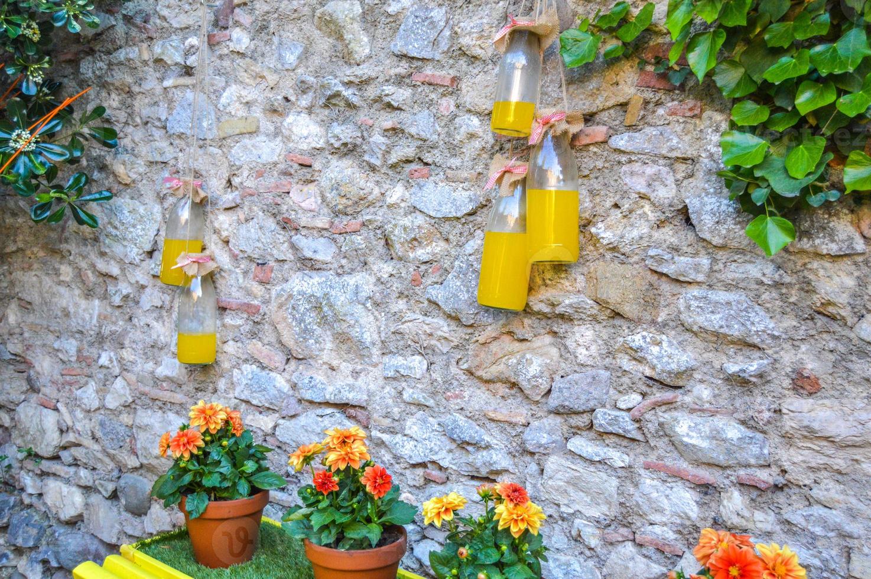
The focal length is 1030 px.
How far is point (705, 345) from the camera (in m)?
1.385
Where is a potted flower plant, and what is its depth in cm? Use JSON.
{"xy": [218, 484], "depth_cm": 158.0}
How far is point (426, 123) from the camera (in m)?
1.631
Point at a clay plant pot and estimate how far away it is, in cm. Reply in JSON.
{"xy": [226, 530], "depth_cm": 158.0}
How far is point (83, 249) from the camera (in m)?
2.081
